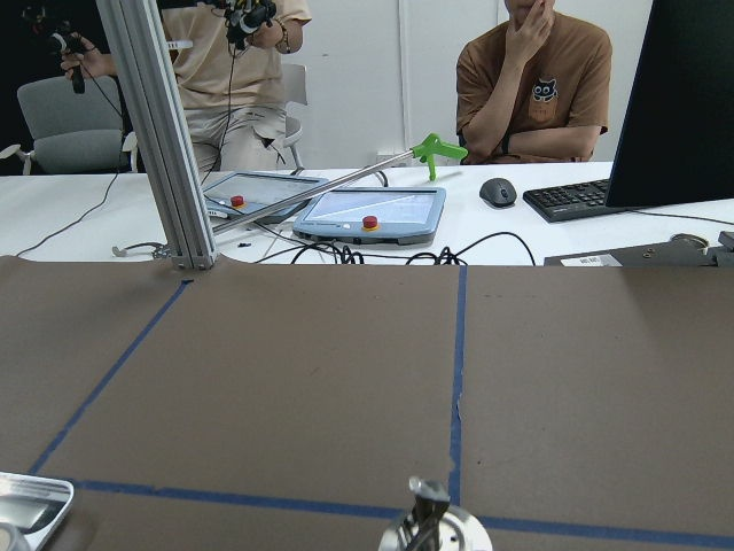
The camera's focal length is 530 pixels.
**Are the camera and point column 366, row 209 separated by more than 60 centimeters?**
Yes

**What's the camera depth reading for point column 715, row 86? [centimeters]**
69.4 centimeters

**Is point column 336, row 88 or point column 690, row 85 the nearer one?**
Point column 690, row 85

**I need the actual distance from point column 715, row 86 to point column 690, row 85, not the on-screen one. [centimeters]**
3.4 centimeters

